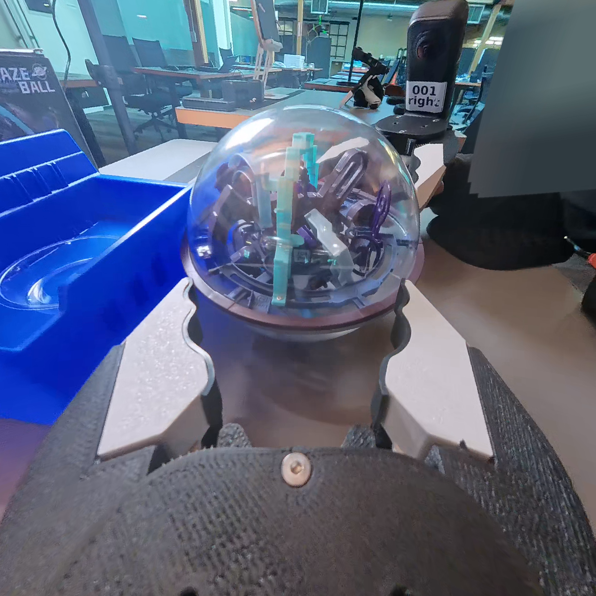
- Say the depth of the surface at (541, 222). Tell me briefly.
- 331 mm, roughly.
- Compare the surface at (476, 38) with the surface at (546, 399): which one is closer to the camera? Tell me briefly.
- The surface at (546, 399), by the look of it.
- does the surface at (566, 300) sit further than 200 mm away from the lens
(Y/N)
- Y
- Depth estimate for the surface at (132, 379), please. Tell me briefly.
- Somewhere near 72 mm.
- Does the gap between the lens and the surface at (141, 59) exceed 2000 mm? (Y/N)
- Y
